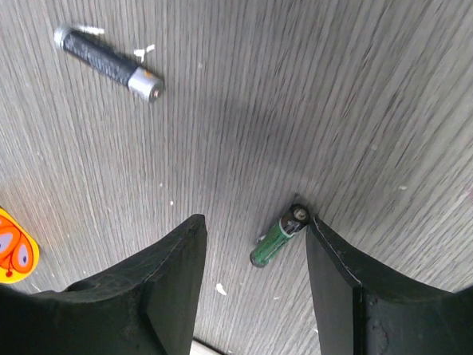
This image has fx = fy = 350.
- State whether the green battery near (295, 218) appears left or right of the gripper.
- Right.
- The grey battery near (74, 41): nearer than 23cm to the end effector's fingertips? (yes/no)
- Yes.
